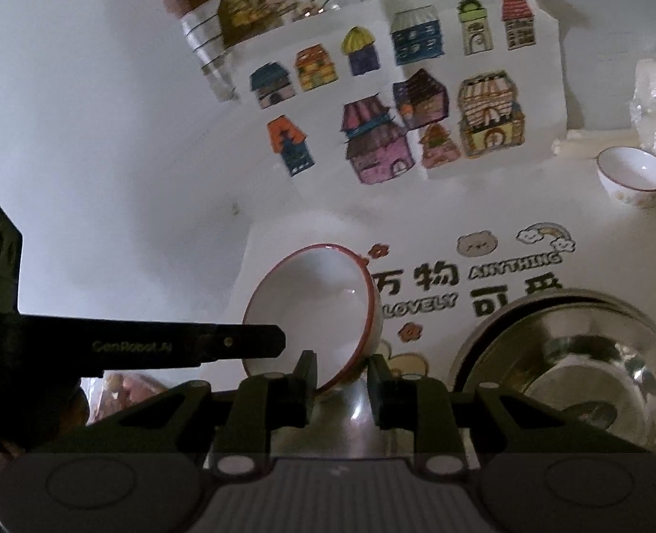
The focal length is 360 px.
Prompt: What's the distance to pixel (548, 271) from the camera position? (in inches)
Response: approximately 10 inches

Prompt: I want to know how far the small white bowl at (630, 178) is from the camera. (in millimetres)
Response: approximately 273 millimetres

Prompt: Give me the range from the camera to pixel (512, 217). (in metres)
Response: approximately 0.32 metres

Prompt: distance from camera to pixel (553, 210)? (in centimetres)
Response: approximately 30 centimetres

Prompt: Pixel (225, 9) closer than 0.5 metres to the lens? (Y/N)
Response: Y

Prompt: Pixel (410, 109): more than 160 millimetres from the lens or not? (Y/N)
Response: Y

